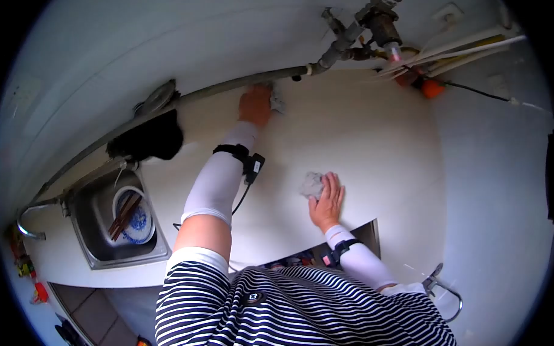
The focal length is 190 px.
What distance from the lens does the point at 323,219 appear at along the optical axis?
0.511m

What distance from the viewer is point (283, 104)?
50.3 centimetres

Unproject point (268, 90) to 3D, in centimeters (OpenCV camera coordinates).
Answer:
(-2.3, -22.5, 47.3)

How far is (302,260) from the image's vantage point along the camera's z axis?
70.9 cm

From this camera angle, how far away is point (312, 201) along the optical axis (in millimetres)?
523

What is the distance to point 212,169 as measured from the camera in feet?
1.066

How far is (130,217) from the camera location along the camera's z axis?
573mm

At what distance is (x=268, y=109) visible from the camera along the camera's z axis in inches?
18.78

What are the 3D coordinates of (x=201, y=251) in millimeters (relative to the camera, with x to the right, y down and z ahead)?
(-98, 101, 213)

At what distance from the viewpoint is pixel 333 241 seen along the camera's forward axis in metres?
0.456

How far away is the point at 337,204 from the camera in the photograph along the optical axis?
0.526 m
